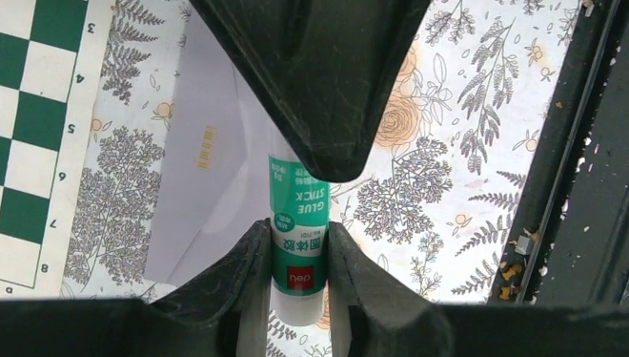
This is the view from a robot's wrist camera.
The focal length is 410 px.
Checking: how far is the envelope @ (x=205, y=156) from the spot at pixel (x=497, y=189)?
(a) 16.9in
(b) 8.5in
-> b
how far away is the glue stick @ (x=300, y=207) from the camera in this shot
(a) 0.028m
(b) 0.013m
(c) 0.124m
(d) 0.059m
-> c
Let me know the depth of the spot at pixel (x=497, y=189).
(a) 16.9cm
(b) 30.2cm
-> b
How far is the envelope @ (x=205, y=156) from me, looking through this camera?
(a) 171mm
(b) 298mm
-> b
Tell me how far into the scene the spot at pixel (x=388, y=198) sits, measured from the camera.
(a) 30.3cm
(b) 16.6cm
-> a
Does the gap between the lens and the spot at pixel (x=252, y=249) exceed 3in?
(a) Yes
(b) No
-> a
